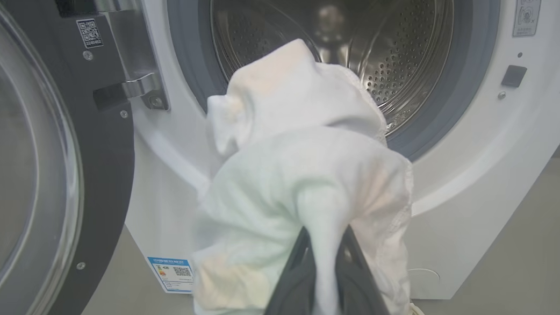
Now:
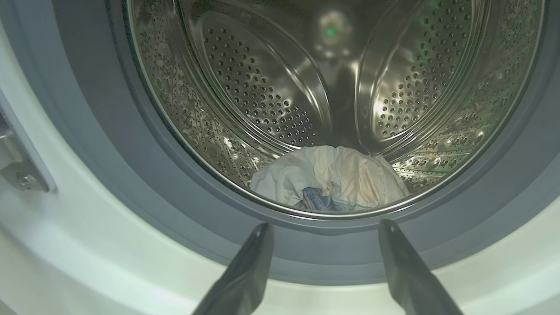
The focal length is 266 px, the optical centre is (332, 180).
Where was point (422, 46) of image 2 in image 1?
[398, 34]
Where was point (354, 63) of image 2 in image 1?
[345, 46]
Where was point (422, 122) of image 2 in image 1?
[398, 96]
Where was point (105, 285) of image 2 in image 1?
[187, 177]
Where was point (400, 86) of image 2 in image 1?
[381, 65]
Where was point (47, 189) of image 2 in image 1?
[166, 108]
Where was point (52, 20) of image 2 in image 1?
[193, 12]
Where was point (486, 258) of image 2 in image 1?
[422, 165]
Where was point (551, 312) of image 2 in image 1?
[469, 207]
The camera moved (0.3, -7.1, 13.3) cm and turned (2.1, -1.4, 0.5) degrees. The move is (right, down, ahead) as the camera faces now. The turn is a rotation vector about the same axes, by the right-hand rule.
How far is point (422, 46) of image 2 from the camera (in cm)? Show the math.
In image 1: (398, 34)
Lens distortion: small
Corrected for the turn = (398, 34) rotated by (-2.1, 1.4, -0.5) degrees = (402, 45)
Shift in x = 402 - 422 = -20 px
Pixels from centre = 402 - 332 = 70 px
Depth = (focal length * move right - pixels from centre * move ahead) / shift = (266 * 0.3 - 70 * 13.3) / (-20) = (79.8 - 931) / (-20) = -851.2 / (-20) = 42.6 cm
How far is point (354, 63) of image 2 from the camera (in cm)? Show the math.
In image 1: (345, 46)
Lens distortion: small
Corrected for the turn = (345, 46) rotated by (-2.1, 1.4, -0.5) degrees = (350, 58)
Shift in y = 58 - 63 = -5 px, too small to triangulate
Depth: about 43.0 cm
